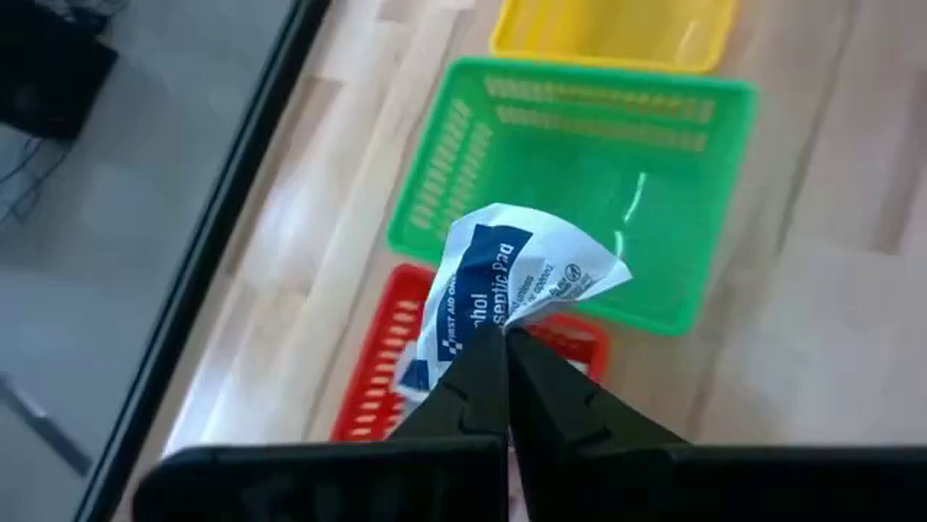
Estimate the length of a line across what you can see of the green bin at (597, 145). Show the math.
Physical size ≈ 15.1 cm
Edges: (425, 130), (724, 215)
Apparent size = √((724 − 425)² + (215 − 130)²) = 311 px
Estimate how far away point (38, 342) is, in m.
1.887
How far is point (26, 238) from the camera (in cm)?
209.9
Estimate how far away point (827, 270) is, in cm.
21.8
